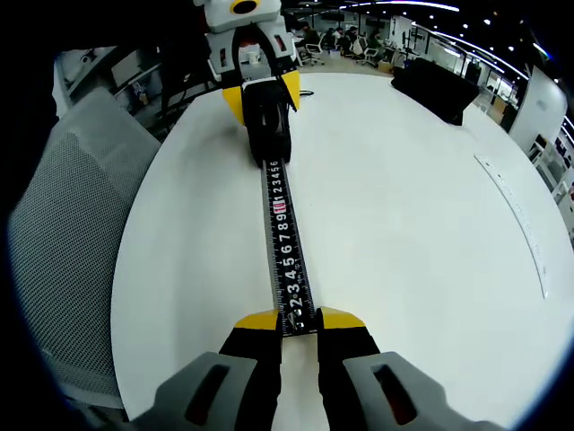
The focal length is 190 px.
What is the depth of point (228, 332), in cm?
11.7
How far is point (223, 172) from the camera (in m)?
0.210
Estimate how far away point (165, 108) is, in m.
0.780
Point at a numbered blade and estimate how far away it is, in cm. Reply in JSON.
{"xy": [290, 280], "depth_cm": 13.0}
